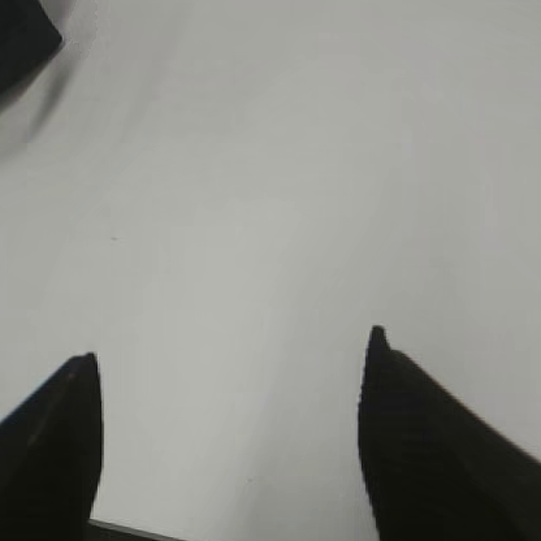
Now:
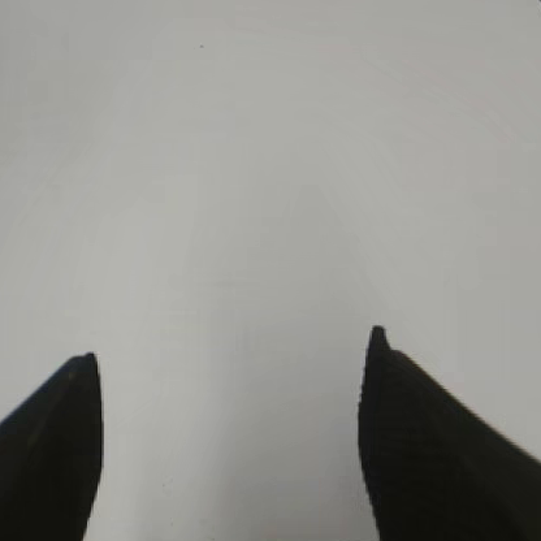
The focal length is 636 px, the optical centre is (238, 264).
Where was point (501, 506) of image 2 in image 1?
on the gripper
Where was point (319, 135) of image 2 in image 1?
[481, 166]
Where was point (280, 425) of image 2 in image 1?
hidden
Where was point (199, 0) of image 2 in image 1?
[384, 5]
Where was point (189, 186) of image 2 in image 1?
[333, 191]
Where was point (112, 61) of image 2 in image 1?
[284, 52]
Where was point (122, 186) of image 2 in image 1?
[268, 177]
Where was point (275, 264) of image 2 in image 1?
[405, 289]
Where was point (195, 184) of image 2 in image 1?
[340, 189]
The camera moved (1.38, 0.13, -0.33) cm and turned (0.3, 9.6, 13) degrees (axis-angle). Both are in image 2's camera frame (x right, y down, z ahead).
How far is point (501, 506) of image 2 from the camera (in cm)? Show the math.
Same point in image 1: it moves with the camera, so can't triangulate
Estimated depth ≈ 7.2 cm
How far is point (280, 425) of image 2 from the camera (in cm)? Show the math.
Same point in image 1: hidden, so can't triangulate
Estimated depth ≈ 33.8 cm
